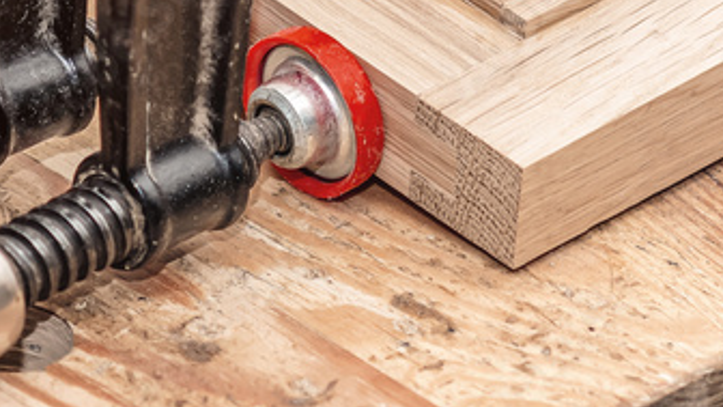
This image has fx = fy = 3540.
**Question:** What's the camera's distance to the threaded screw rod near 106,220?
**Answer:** 57.0 cm.

